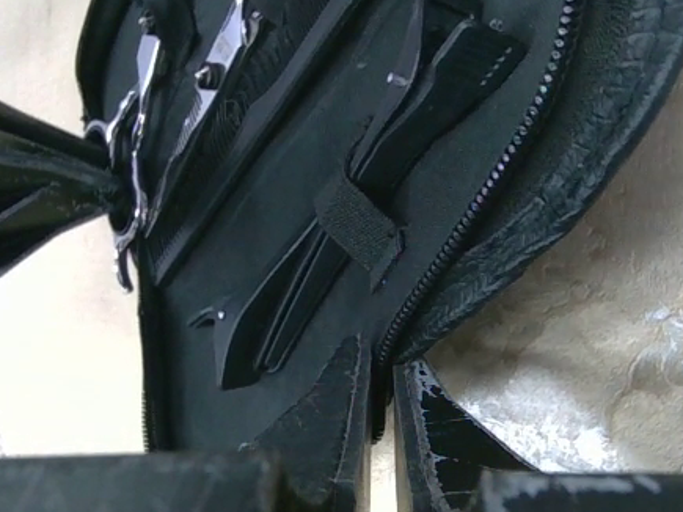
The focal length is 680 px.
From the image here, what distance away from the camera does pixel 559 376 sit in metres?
0.15

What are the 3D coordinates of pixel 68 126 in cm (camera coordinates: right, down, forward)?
(-12.3, -5.9, 31.8)

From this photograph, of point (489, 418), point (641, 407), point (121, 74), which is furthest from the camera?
point (121, 74)

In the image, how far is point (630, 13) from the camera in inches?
4.49

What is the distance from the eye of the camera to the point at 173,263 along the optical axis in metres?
0.24

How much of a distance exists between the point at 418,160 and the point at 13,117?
14.2cm

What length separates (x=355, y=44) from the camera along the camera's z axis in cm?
17.5

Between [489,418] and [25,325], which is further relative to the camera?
[25,325]

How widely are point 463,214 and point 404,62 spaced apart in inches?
1.48

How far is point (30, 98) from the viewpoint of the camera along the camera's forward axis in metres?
0.35

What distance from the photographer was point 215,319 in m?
0.22

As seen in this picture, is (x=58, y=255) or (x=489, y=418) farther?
(x=58, y=255)

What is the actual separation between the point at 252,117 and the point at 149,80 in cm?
5.9

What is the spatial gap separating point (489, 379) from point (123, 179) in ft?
0.52

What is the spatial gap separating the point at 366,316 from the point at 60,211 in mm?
133

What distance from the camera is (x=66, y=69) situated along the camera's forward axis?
316 millimetres

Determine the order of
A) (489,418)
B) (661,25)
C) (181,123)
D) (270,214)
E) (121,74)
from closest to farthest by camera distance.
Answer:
1. (661,25)
2. (489,418)
3. (270,214)
4. (181,123)
5. (121,74)

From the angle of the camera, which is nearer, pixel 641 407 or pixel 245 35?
pixel 641 407

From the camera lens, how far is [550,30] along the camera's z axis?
130mm

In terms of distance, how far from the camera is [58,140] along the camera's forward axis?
0.787 feet

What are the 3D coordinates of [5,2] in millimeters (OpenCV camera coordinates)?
(-174, -132, 364)

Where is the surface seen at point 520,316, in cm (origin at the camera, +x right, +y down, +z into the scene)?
(4.1, 1.4, 15.5)

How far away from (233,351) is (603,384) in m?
0.10
